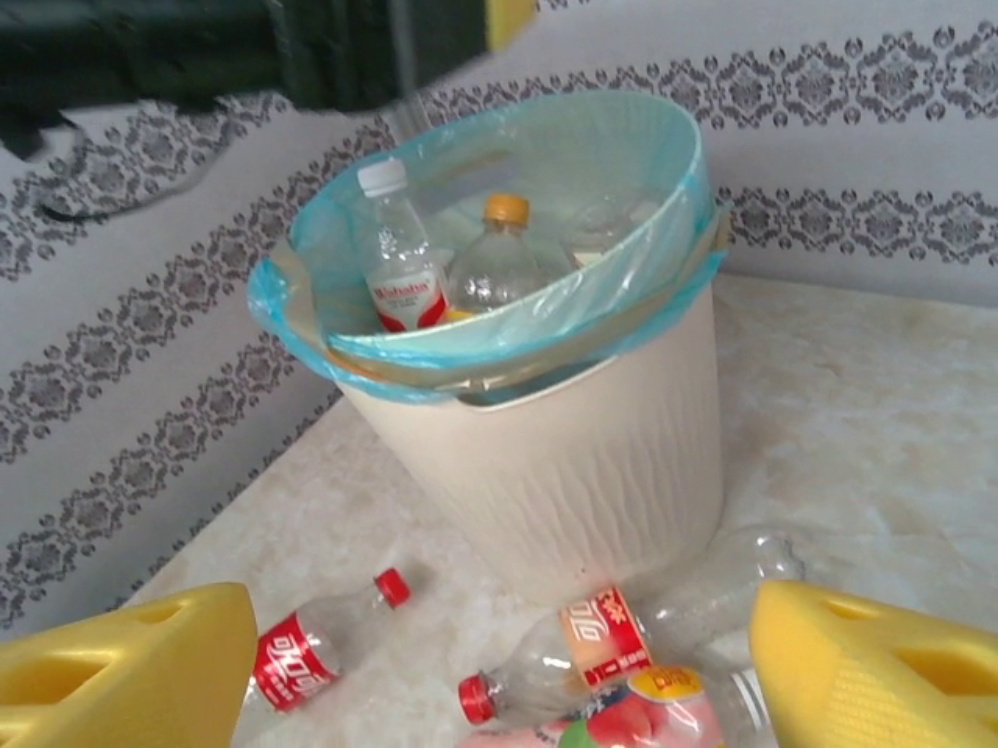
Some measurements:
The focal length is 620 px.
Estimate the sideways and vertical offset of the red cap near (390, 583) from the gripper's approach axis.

3.4 inches left, then 11.5 inches down

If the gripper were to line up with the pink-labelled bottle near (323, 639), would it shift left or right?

Left

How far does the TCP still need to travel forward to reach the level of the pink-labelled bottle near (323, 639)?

~10.6 inches

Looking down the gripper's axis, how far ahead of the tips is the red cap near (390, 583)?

~12.1 inches

